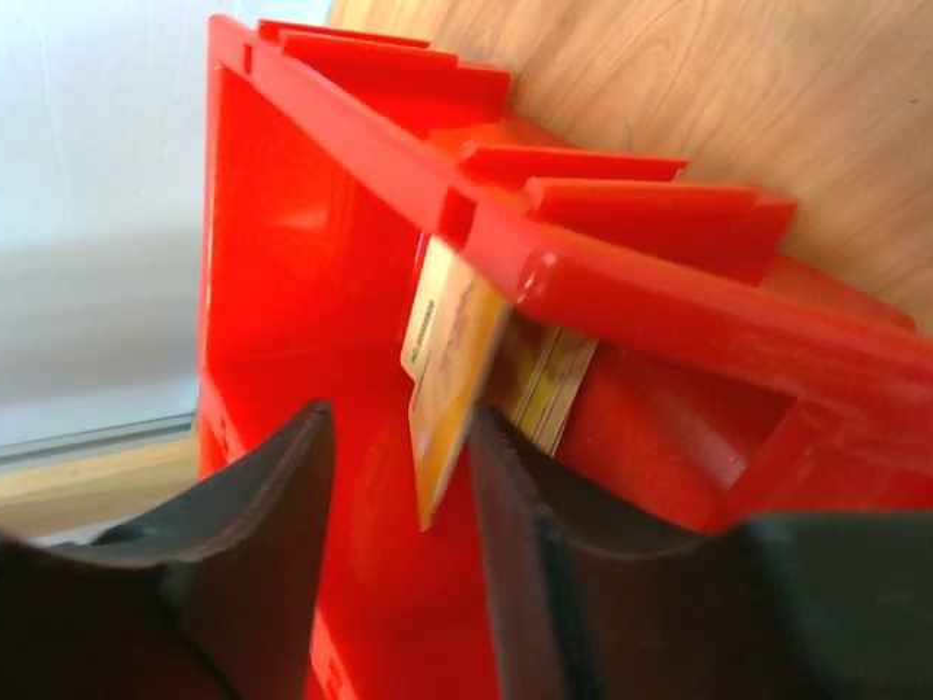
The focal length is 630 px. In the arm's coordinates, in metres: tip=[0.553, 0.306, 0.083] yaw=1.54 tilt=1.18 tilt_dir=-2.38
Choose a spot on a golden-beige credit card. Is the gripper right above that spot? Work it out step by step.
Golden-beige credit card: pixel (449, 365)
Where the gripper would land: (520, 398)
Error right in the image ≈ -0.018 m
Error up in the image ≈ 0.007 m
Image right, in the arm's axes = (cos(yaw), sin(yaw)) = (cos(1.54), sin(1.54)) = (0.031, 1.000)
Image up, in the arm's axes = (-sin(yaw), cos(yaw)) = (-1.000, 0.031)
Move = error right × image right + error up × image up = -0.018 × (0.031, 1.000) + 0.007 × (-1.000, 0.031) = (-0.008, -0.018) m
New position = tip + move = (0.553, 0.306) + (-0.008, -0.018) = (0.545, 0.288) m
Length of the move = √((-0.008)² + (-0.018)²) = 0.01970 m
Lined up (within 0.02 m)? 0.01970 < 0.02, so yes
